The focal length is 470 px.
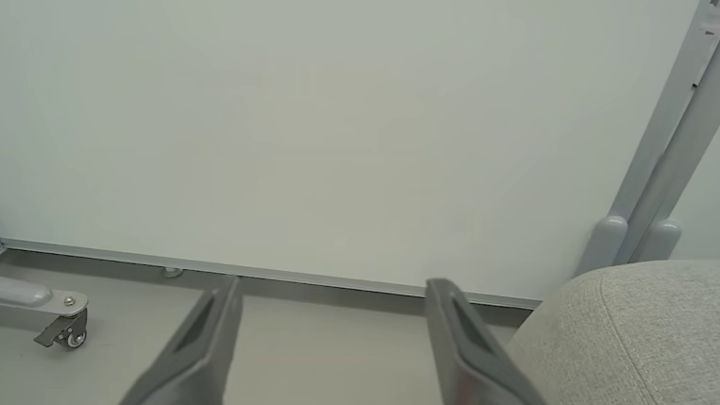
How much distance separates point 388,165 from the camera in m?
0.623

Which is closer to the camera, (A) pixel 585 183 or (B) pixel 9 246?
(A) pixel 585 183

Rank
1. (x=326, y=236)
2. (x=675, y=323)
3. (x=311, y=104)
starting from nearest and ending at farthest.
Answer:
(x=675, y=323)
(x=311, y=104)
(x=326, y=236)

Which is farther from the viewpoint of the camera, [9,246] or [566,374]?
[9,246]

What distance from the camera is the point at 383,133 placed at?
60.1 cm

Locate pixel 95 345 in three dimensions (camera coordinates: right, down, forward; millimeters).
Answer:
(-405, 217, 655)

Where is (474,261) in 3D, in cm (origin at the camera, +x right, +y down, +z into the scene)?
(16.5, 8.6, 68.6)

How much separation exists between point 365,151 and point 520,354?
322 mm

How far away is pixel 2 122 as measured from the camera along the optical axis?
625mm

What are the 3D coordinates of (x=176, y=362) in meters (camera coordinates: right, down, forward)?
(-0.033, 0.029, 0.078)

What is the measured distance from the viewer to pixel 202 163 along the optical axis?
0.638 metres

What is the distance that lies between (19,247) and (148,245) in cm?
24.9

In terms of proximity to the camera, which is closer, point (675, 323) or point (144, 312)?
point (675, 323)

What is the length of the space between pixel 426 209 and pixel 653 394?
399 mm

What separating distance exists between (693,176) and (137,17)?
0.698 m

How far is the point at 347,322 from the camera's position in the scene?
74.4cm

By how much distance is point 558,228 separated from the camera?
2.136 feet

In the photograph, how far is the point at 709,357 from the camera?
0.920 ft

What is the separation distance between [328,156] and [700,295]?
42.0 centimetres

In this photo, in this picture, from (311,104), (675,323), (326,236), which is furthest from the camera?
(326,236)

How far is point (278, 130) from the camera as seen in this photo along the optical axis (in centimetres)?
60.8

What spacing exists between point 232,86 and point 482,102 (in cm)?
30.3

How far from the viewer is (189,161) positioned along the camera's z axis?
25.13 inches
